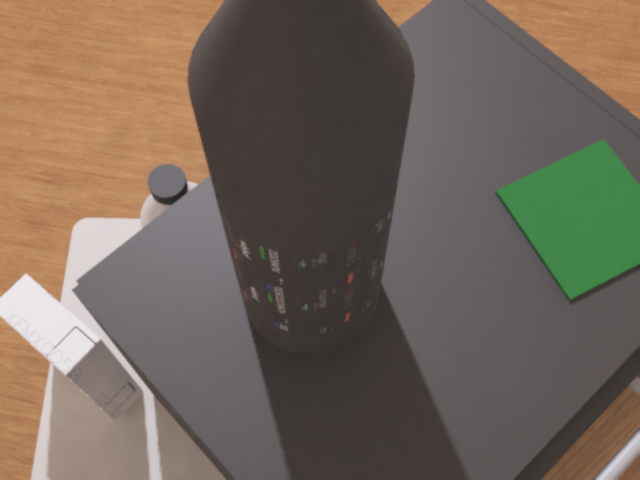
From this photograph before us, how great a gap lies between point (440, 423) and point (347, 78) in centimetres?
27.5

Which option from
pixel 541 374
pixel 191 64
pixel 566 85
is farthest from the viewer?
pixel 566 85

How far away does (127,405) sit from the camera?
77.5 cm

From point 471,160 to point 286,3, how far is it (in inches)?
12.98

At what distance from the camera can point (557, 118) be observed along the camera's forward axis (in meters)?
0.58

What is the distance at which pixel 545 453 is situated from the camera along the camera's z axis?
0.50m

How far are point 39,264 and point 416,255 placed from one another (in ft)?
4.45

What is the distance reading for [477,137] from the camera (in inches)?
22.75

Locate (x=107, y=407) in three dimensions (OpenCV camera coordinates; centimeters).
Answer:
(-18.9, 14.9, 73.7)

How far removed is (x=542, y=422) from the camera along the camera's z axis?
496 mm

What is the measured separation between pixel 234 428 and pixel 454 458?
0.13 meters

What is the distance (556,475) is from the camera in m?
0.65

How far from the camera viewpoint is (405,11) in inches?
78.76

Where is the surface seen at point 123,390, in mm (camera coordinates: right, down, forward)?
(-177, 135, 743)

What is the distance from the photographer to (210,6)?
6.595 feet

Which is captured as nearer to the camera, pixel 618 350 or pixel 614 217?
pixel 618 350

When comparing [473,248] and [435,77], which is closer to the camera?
[473,248]
